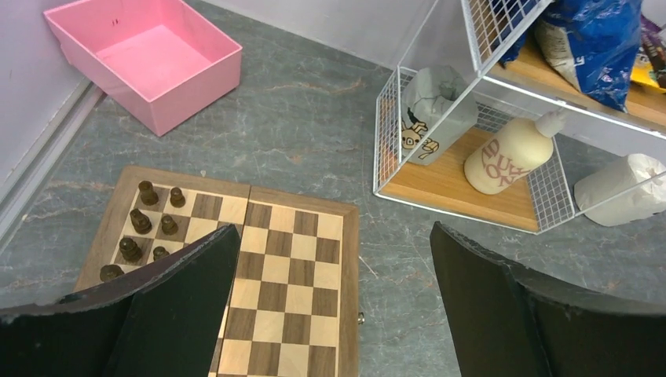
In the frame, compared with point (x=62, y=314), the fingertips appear higher.
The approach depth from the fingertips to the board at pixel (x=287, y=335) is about 1.1 inches.
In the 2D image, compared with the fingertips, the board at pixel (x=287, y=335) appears lower.
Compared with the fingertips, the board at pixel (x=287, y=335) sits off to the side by 2.0 inches to the left.
